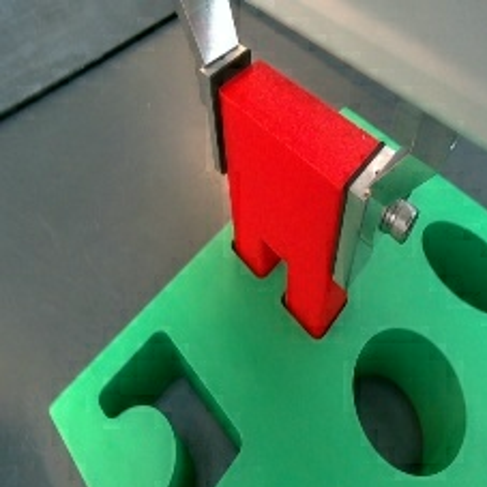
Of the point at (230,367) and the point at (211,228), the point at (211,228) is lower.
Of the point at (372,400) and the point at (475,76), the point at (372,400) is lower.
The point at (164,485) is 4.9 centimetres above the tabletop.
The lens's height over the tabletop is 20.1 centimetres.
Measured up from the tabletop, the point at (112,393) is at 4.1 centimetres.
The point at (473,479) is 5.0 centimetres above the tabletop.
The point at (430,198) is 4.9 centimetres above the tabletop.
